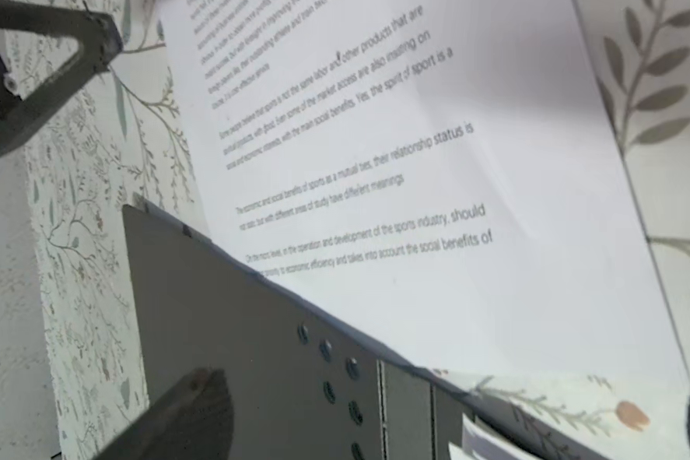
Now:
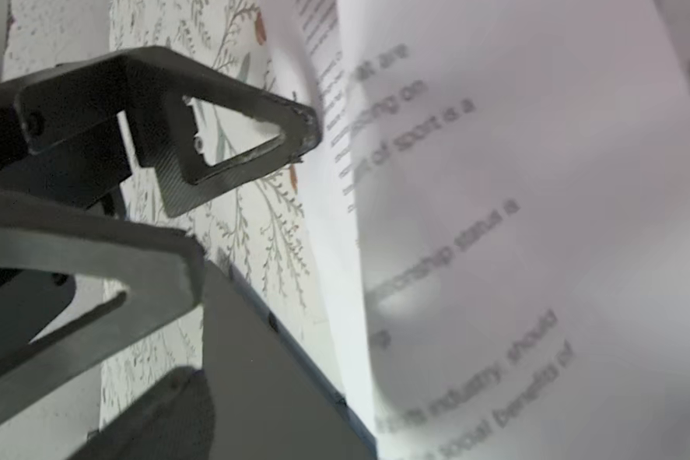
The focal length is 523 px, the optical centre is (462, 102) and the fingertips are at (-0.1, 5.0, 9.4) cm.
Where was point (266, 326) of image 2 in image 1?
[182, 236]
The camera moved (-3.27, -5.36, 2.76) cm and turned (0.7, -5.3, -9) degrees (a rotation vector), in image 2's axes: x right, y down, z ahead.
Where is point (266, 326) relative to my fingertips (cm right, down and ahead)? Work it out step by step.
Same point in image 1: (182, 236)
Lens distortion: small
Corrected for the turn = (182, 236) rotated by (-0.7, 5.3, 9) degrees = (224, 197)
Disparity in y = 197 - 326 = -129 px
Pixels from centre = 197 - 102 = 95 px
Depth = (focal length * move down - pixels from centre * move ahead) / disparity = (523 * (-5.36) - 95 * 2.76) / (-129) = (-2803.28 - 262.2) / (-129) = -3065.48 / (-129) = 23.8 cm
Right of the camera ~ -8.9 cm
Down from the camera ~ 9.5 cm
Offset = (right, down, depth) - fingertips = (-8.9, 9.5, 23.8) - (-0.1, 5.0, 9.4) = (-8.8, 4.5, 14.4) cm
Between the fingers? no
